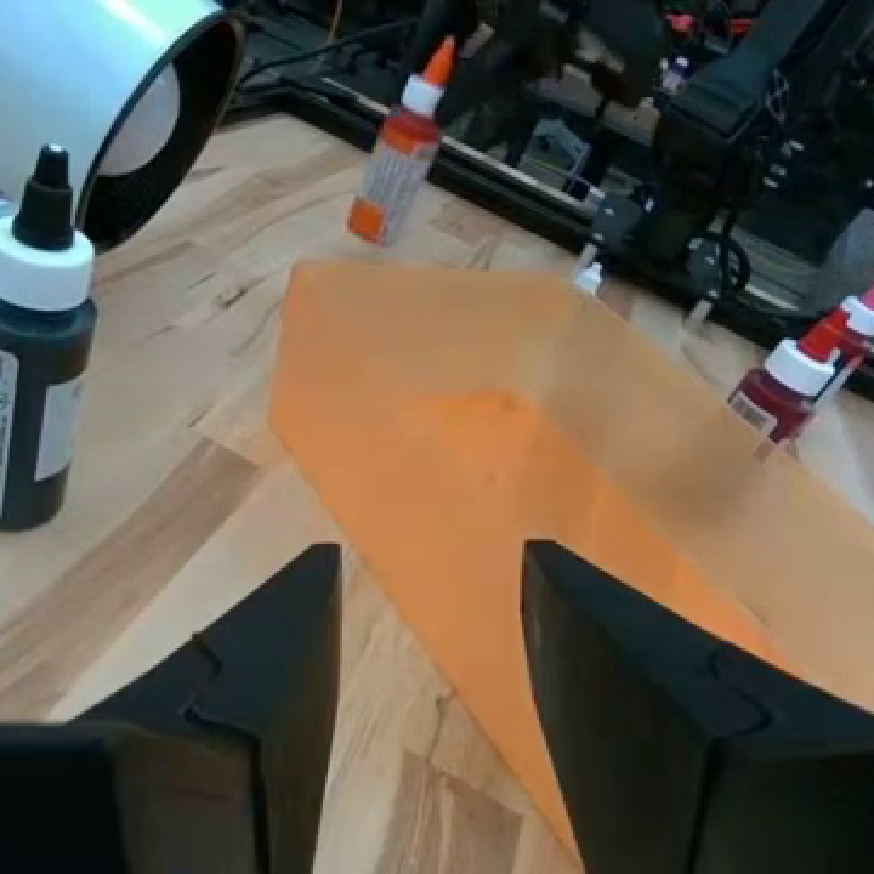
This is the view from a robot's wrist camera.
1. How far forward of the tool tip is the red-topped bottle at pixel (780,387), along the tool axis in inches? Round it.
11 inches.
2. Left or right of the claw is the red-topped bottle at pixel (780,387)?
Right.
